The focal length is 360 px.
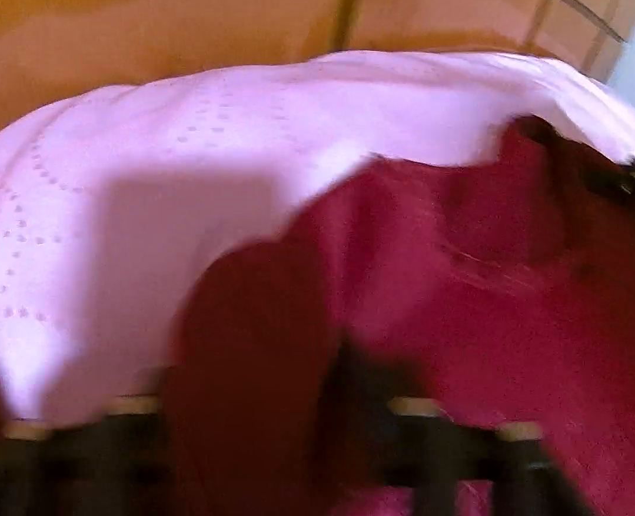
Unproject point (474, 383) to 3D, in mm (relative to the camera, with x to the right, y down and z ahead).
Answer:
(58, 45, 118)

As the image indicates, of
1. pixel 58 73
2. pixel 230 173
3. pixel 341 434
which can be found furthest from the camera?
pixel 58 73

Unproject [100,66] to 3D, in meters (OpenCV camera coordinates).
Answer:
(-0.169, -0.156, 0.222)

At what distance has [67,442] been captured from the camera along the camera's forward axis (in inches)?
2.46

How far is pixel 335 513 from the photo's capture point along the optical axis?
7.7cm

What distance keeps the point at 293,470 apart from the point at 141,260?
94mm

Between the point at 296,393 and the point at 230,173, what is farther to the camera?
the point at 230,173

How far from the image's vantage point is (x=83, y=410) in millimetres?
91

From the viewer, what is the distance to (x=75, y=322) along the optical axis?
107 mm

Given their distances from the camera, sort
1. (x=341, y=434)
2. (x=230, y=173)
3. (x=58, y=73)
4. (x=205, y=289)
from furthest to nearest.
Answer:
(x=58, y=73) → (x=230, y=173) → (x=205, y=289) → (x=341, y=434)

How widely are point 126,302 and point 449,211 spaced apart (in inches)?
5.65

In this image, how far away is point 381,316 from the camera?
12.3cm

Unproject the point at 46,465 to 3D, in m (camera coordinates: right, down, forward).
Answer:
(-0.059, 0.049, 0.055)

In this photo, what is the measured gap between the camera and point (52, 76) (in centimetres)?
20.2

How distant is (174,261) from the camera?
0.427 ft

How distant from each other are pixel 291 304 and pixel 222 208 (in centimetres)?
6.6

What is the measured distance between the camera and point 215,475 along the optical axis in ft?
0.240

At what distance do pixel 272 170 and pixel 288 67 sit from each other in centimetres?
10.8

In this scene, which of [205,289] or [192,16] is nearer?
[205,289]

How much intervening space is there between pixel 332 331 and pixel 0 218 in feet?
0.515

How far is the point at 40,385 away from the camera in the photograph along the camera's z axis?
9.1 centimetres

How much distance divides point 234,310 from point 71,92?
262mm

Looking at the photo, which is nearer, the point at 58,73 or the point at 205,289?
the point at 205,289
